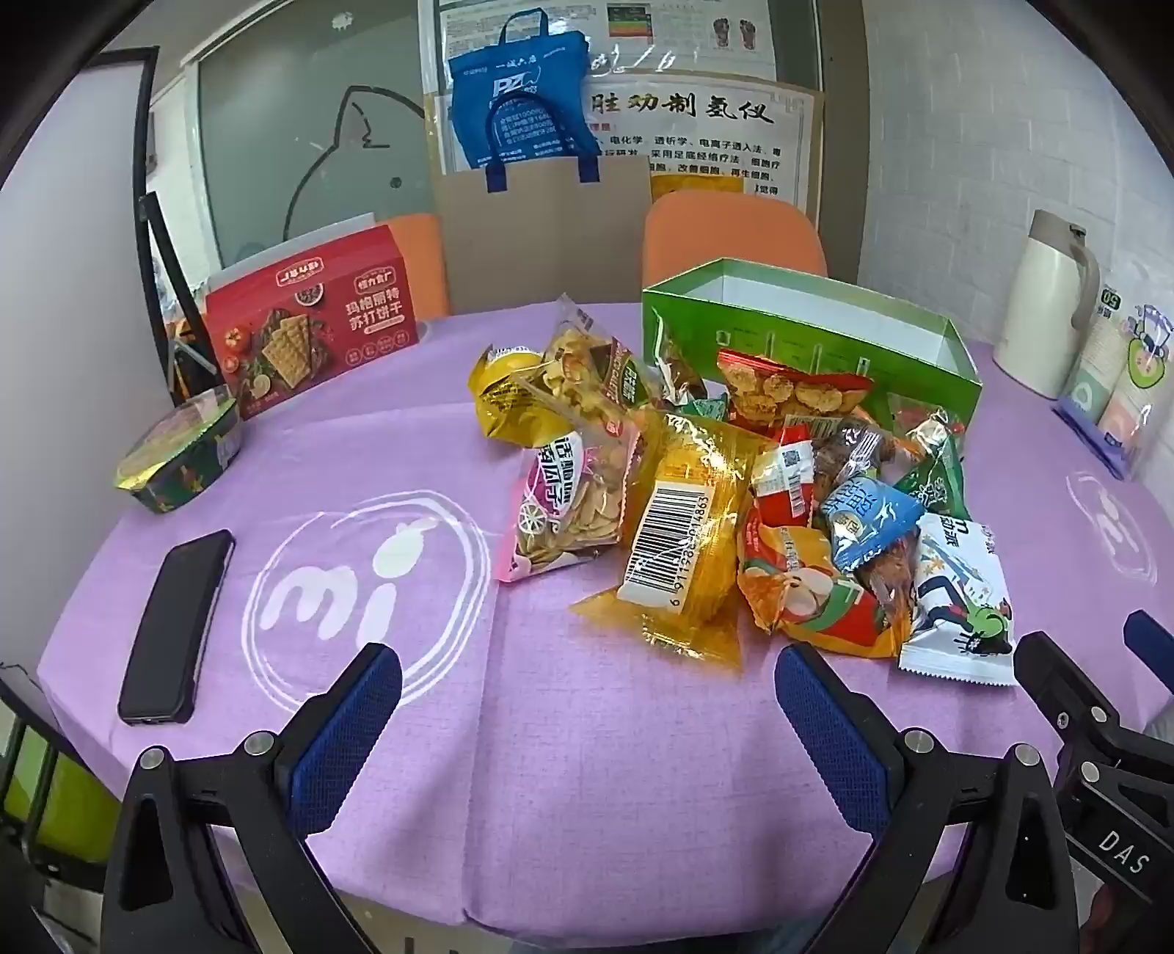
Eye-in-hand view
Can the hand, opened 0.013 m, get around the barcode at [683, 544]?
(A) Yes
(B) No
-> B
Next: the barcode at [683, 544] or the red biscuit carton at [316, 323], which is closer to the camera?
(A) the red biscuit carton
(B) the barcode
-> B
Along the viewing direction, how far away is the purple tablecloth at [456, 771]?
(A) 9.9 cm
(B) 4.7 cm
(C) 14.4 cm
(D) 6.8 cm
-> C
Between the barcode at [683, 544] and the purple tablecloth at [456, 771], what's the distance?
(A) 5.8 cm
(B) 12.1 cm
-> B
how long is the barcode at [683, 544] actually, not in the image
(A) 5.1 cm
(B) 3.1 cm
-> A
